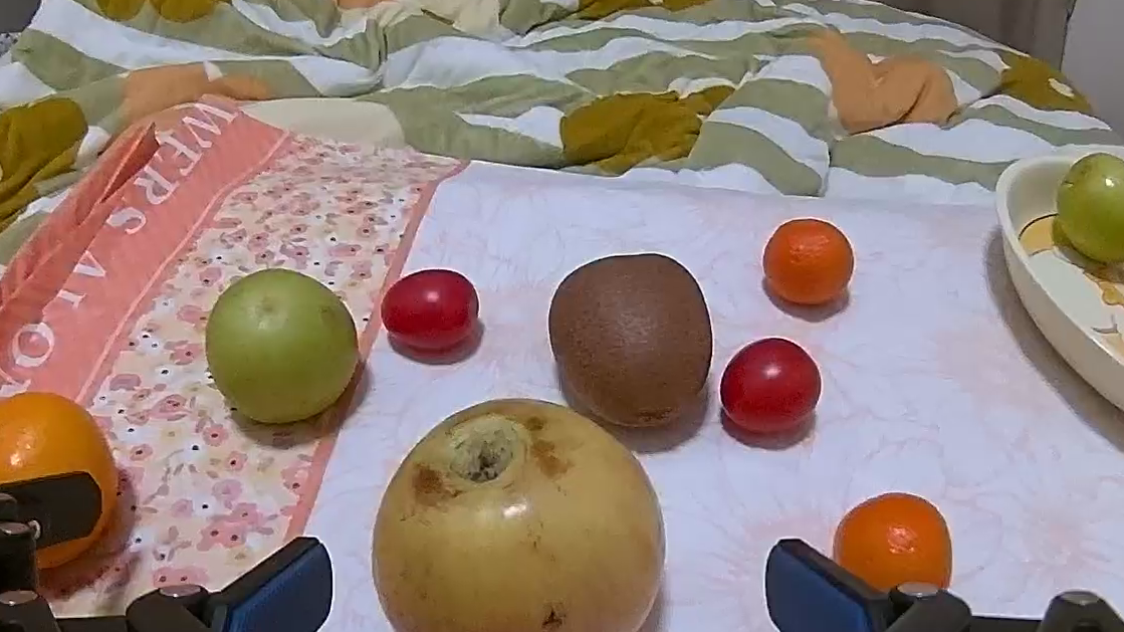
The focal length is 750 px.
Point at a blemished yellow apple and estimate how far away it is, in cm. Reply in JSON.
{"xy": [520, 524], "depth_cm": 15.4}
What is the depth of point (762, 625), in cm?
19.5
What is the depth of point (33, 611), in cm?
7.5
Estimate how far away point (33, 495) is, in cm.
16.8
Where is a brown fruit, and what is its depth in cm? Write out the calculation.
Position in the image: (632, 330)
Endpoints: (630, 255), (630, 426)
Size in the image = 426 - 255 = 171 px
Real size: about 5.7 cm
Depth = focal length * real size / size in the image = 750 * 5.7 / 171 = 25.0 cm
